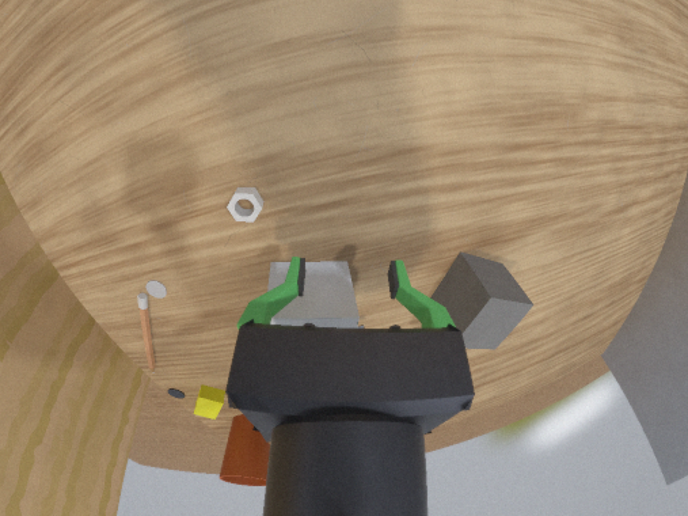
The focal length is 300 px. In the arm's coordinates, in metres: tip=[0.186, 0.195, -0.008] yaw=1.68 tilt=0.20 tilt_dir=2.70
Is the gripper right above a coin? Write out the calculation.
Coin: pixel (156, 288)
Going straight down, the gripper lands at: (338, 224)
Error right in the picture: about -0.147 m
Error up in the picture: about -0.055 m
Picture right, in the arm's axes = (cos(yaw), sin(yaw)) = (cos(1.68), sin(1.68)) = (-0.109, 0.994)
Picture up, in the arm's axes = (-sin(yaw), cos(yaw)) = (-0.994, -0.109)
Move = error right * picture right + error up * picture up = -0.147 * (-0.109, 0.994) + (-0.055) * (-0.994, -0.109) = (0.071, -0.140) m
Target = tip + move = (0.186, 0.195) + (0.071, -0.140) = (0.257, 0.055) m
Length of the move = sqrt(0.071^2 + (-0.140)^2) = 0.157 m
Lined up (within 0.02 m)? 0.157 >= 0.02, so no
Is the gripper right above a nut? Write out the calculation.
Nut: pixel (246, 212)
Going straight down, the gripper lands at: (338, 224)
Error right in the picture: about -0.060 m
Error up in the picture: about 0.013 m
Picture right, in the arm's axes = (cos(yaw), sin(yaw)) = (cos(1.68), sin(1.68)) = (-0.109, 0.994)
Picture up, in the arm's axes = (-sin(yaw), cos(yaw)) = (-0.994, -0.109)
Move = error right * picture right + error up * picture up = -0.060 * (-0.109, 0.994) + 0.013 * (-0.994, -0.109) = (-0.006, -0.061) m
Target = tip + move = (0.186, 0.195) + (-0.006, -0.061) = (0.180, 0.134) m
Length of the move = sqrt((-0.006)^2 + (-0.061)^2) = 0.061 m
Lined up (within 0.02 m)? 0.061 >= 0.02, so no
